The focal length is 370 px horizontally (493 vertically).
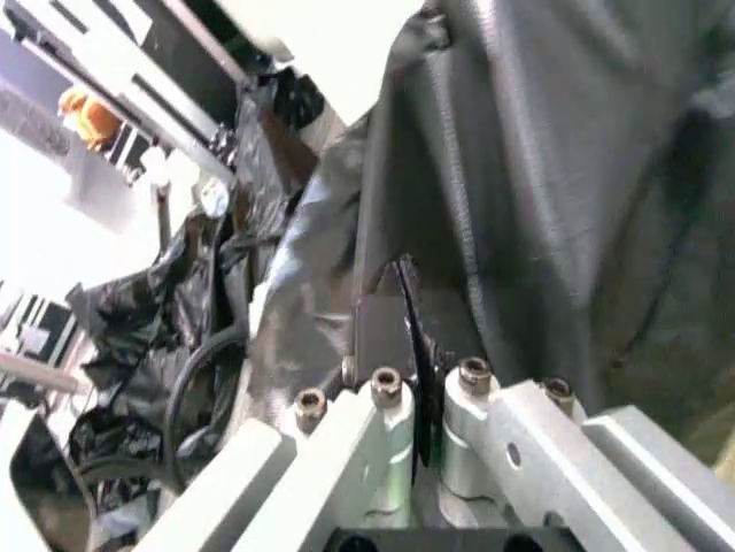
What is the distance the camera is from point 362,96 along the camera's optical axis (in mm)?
741

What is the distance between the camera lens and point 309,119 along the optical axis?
3.673 feet

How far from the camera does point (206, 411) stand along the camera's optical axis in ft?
2.792

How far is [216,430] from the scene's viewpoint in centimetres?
85.0

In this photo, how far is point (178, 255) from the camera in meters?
0.848

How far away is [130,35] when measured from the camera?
0.900 metres

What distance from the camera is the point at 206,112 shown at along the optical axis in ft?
3.396

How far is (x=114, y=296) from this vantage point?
86.6 centimetres

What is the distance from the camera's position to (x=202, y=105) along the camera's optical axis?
3.373 ft

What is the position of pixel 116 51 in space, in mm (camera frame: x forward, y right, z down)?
(888, -594, -410)
